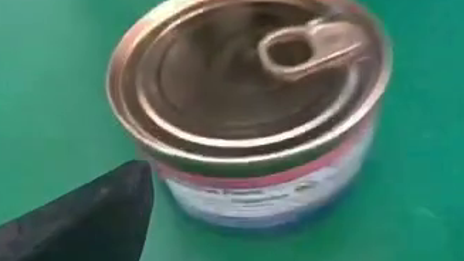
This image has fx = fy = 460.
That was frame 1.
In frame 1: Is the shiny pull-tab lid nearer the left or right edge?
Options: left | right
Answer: right
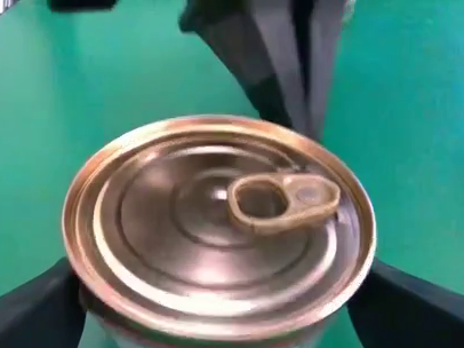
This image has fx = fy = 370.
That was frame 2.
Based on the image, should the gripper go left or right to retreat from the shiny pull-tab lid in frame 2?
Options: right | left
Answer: left
